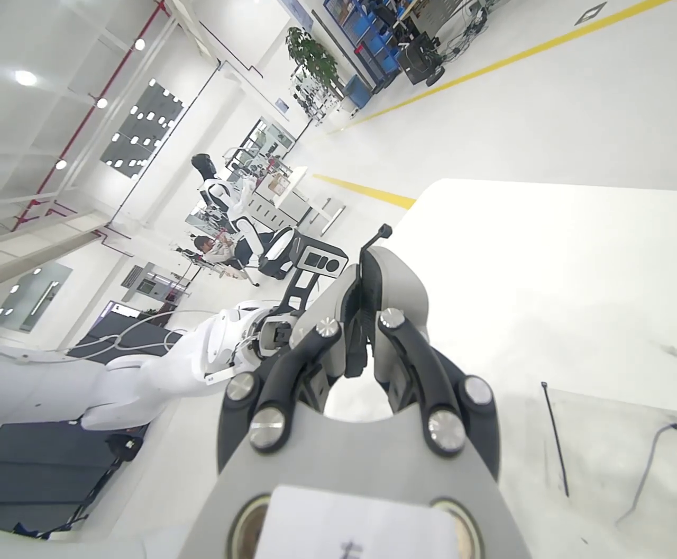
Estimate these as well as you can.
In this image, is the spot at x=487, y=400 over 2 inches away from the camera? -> yes
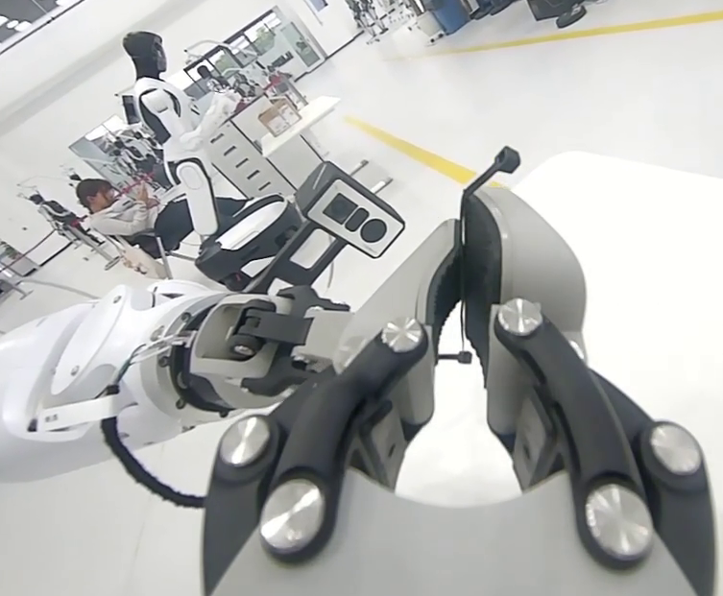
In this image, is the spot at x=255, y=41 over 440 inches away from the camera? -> no
